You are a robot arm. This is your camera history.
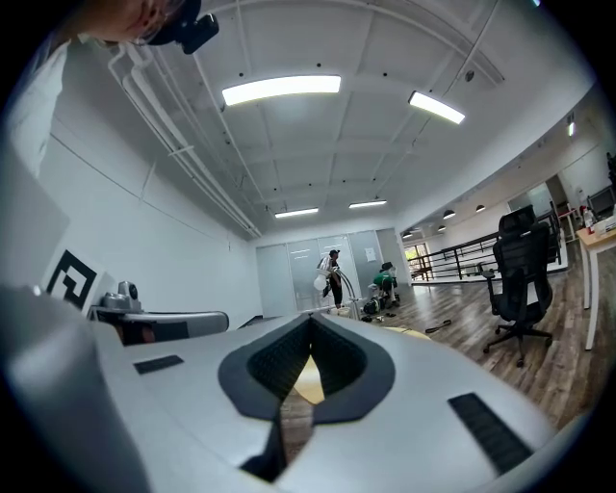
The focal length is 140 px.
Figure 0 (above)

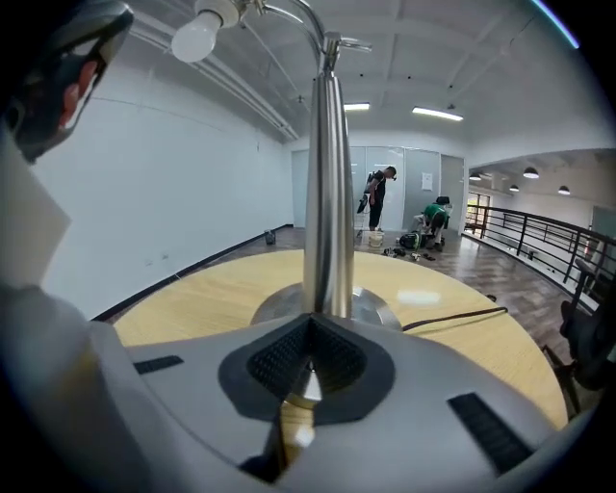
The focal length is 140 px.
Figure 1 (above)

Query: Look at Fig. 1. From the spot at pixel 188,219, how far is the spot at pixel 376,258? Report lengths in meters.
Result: 2.33 meters
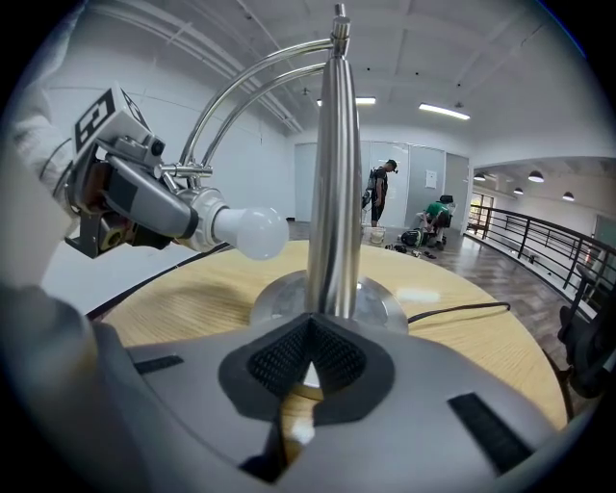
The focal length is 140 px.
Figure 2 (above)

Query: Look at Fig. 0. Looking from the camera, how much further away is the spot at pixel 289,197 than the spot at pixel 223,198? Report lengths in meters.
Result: 1.68 meters
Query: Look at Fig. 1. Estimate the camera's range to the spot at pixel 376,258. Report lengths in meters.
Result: 0.35 meters
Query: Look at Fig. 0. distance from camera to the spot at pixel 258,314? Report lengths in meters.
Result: 4.27 meters
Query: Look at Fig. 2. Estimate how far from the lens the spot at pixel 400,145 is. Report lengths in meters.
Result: 3.11 meters
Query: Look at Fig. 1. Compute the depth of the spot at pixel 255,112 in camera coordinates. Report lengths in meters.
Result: 2.52 meters
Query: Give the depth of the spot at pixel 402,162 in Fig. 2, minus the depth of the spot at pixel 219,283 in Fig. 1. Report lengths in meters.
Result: 3.00 meters
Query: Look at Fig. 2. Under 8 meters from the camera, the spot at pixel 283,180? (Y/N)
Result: Y
